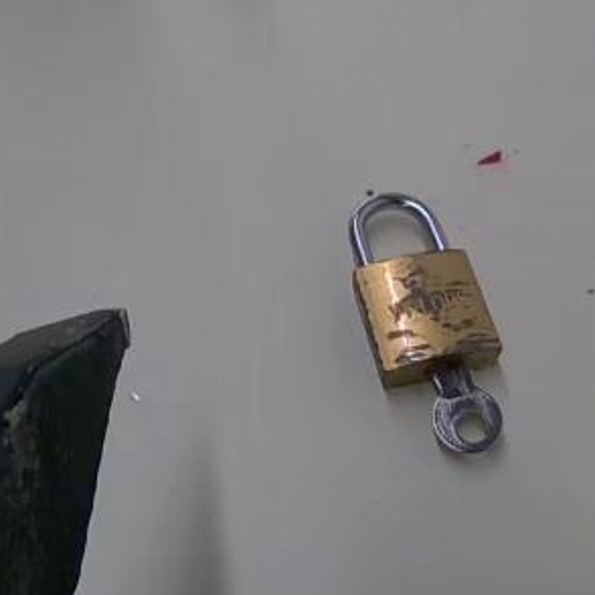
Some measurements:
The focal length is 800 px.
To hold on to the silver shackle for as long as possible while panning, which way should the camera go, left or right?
right

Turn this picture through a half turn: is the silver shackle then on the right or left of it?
left

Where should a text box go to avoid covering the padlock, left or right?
left

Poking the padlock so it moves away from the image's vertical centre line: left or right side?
left

